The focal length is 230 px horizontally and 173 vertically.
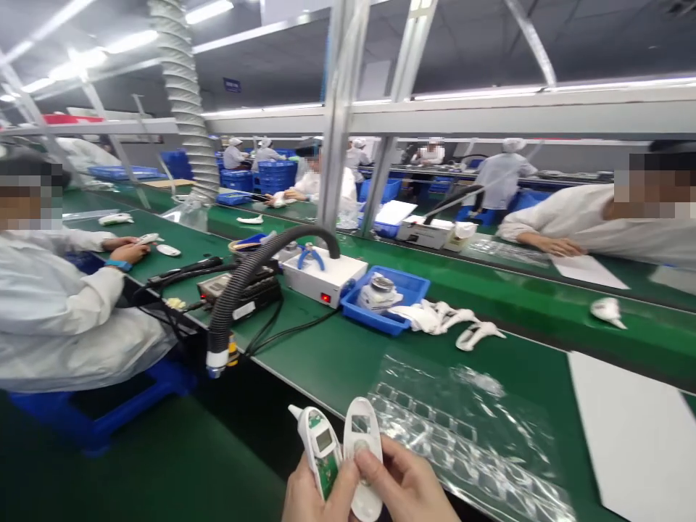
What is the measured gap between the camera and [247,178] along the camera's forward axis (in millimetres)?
4190

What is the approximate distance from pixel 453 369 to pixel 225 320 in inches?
16.04

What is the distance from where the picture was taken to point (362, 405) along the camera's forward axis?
0.28m

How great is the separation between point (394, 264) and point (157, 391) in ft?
3.79

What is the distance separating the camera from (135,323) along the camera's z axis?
566 millimetres

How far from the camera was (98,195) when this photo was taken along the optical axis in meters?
1.34

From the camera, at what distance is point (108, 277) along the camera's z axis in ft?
1.57

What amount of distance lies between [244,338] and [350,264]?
0.31 meters

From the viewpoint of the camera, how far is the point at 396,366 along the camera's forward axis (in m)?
0.43

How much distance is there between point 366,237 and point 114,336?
0.94 meters

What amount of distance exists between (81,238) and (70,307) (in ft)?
1.36

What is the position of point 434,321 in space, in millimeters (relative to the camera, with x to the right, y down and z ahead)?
(166, 161, 505)

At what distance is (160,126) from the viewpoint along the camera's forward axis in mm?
605

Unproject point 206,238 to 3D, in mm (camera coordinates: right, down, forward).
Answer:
(-573, -123, 819)

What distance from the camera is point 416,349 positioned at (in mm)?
476

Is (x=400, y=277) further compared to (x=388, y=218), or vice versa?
(x=388, y=218)

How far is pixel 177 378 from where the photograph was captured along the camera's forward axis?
0.79 m

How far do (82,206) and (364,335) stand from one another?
7.181 ft

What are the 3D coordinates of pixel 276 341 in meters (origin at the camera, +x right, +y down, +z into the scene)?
(-0.139, 0.208, 0.422)
